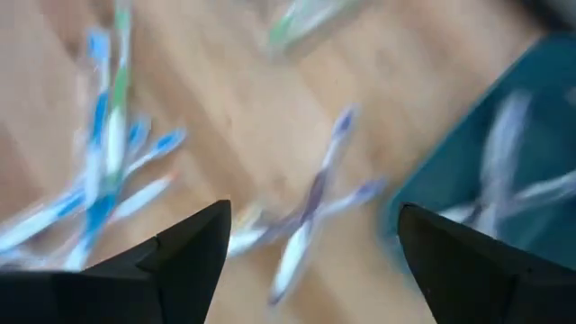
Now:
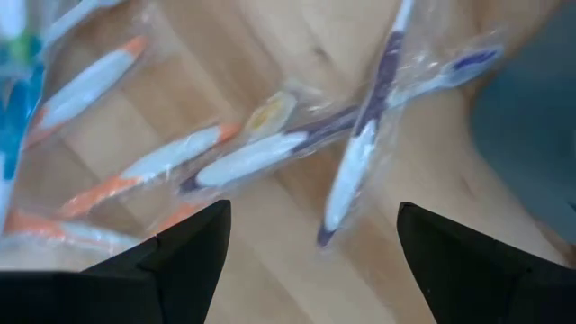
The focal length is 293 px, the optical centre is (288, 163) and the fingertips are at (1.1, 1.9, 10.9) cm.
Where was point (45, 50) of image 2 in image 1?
[123, 179]
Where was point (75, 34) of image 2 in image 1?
[137, 172]
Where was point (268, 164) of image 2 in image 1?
[245, 246]
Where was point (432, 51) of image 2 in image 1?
[346, 181]
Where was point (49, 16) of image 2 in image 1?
[128, 163]
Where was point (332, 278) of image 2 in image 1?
out of view
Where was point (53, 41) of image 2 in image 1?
[127, 175]
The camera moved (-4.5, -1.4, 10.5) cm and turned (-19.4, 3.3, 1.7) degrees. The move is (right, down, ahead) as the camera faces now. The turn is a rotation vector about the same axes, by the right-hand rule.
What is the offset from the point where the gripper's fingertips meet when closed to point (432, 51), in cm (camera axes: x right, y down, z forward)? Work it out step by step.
Match in image 1: (346, 181)
Lens distortion: small
Corrected for the turn = (346, 181) rotated by (19.4, -3.3, -1.7) degrees = (329, 78)
Parallax in x = 329 - 432 = -103 px
Pixels from centre = 329 - 288 = 41 px
Depth = (focal length · move right - pixels from centre · move ahead) / parallax = (293 · (-4.5) - 41 · 10.5) / (-103) = (-1318.5 - 430.5) / (-103) = -1749 / (-103) = 17.0 cm
Right of the camera = (x - centre x) · depth / focal length = (432 - 288) · 17.0 / 293 = 8.4 cm
Down from the camera = (y - centre y) · depth / focal length = (51 - 163) · 17.0 / 293 = -6.5 cm
Offset = (right, down, depth) - fingertips = (8.4, -6.5, 17.0) - (1.1, 1.9, 10.9) = (7.3, -8.4, 6.1) cm
Between the fingers? no
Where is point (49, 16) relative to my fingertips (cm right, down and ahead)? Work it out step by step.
Match in image 1: (128, 163)
Lens distortion: small
Corrected for the turn = (128, 163) rotated by (19.4, -3.3, -1.7) degrees = (94, 64)
Parallax in y = 64 - 16 = 48 px
Pixels from centre = 64 - 163 = -99 px
Depth = (focal length · move down - pixels from centre · move ahead) / parallax = (293 · (-1.4) - (-99) · 10.5) / 48 = (-410.2 - (-1039.5)) / 48 = 629.3 / 48 = 13.1 cm
Right of the camera = (x - centre x) · depth / focal length = (49 - 288) · 13.1 / 293 = -10.7 cm
Down from the camera = (y - centre y) · depth / focal length = (16 - 163) · 13.1 / 293 = -6.6 cm
Offset = (right, down, depth) - fingertips = (-10.7, -6.6, 13.1) - (1.1, 1.9, 10.9) = (-11.8, -8.5, 2.2) cm
Between the fingers? no
